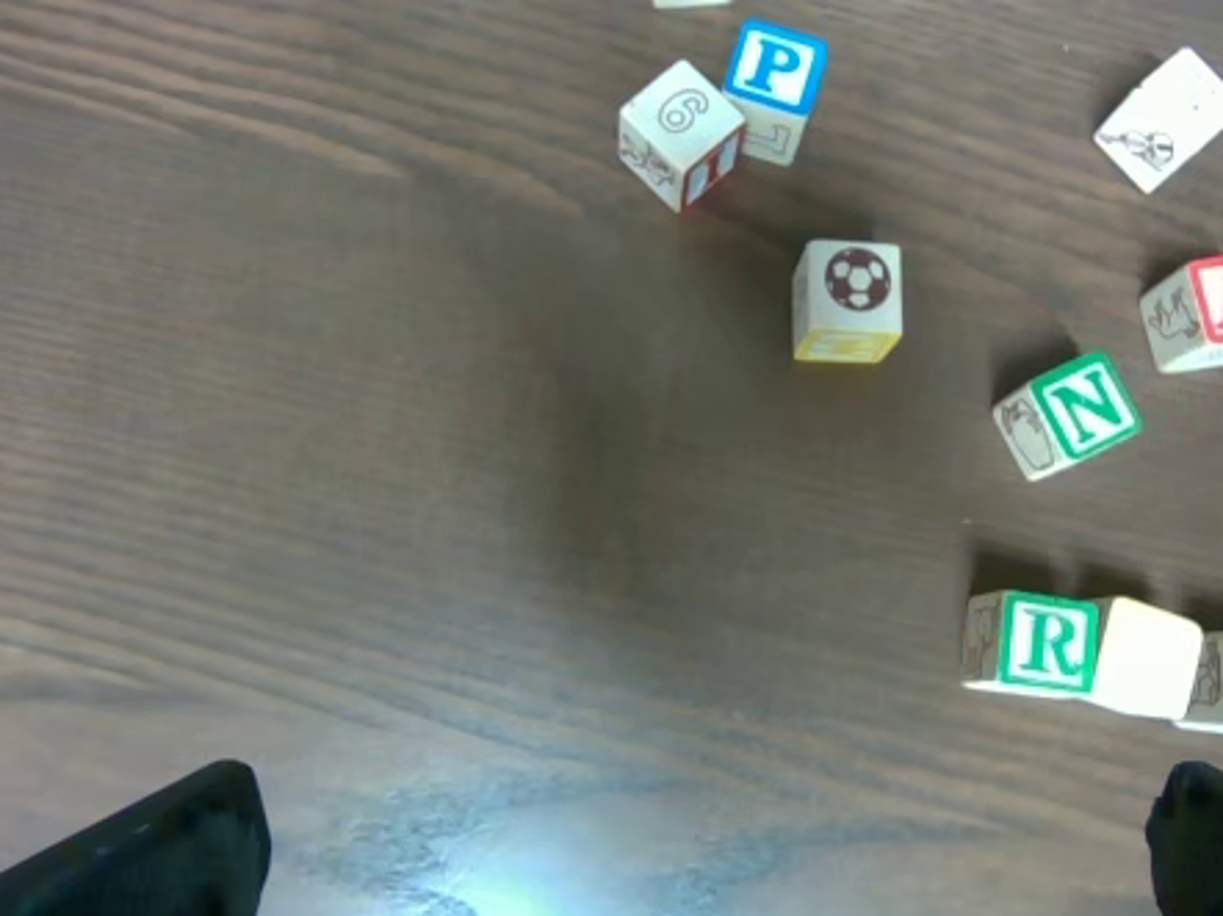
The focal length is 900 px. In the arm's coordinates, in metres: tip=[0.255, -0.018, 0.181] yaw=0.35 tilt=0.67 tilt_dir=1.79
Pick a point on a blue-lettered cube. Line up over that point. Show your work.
Blue-lettered cube: at (778, 56)
Where the gripper would land: (632, 733)
Error right in the image ≈ 0.041 m
Error up in the image ≈ 0.217 m
Image right, in the arm's axes = (cos(yaw), sin(yaw)) = (cos(0.35), sin(0.35)) = (0.939, 0.343)
Image up, in the arm's axes = (-sin(yaw), cos(yaw)) = (-0.343, 0.939)
Move = error right * image right + error up * image up = 0.041 * (0.939, 0.343) + 0.217 * (-0.343, 0.939) = (-0.036, 0.218) m
Target = tip + move = (0.255, -0.018) + (-0.036, 0.218) = (0.219, 0.200) m
Length of the move = sqrt((-0.036)^2 + 0.218^2) = 0.221 m
Lined up already (within 0.02 m)? 0.221 >= 0.02, so no
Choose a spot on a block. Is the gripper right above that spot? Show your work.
Block: at (1182, 106)
Where the gripper would land: (632, 733)
Error right in the image ≈ 0.181 m
Error up in the image ≈ 0.210 m
Image right, in the arm's axes = (cos(yaw), sin(yaw)) = (cos(0.35), sin(0.35)) = (0.939, 0.343)
Image up, in the arm's axes = (-sin(yaw), cos(yaw)) = (-0.343, 0.939)
Move = error right * image right + error up * image up = 0.181 * (0.939, 0.343) + 0.210 * (-0.343, 0.939) = (0.098, 0.259) m
Target = tip + move = (0.255, -0.018) + (0.098, 0.259) = (0.353, 0.241) m
Length of the move = sqrt(0.098^2 + 0.259^2) = 0.277 m
Lined up (within 0.02 m)? 0.277 >= 0.02, so no
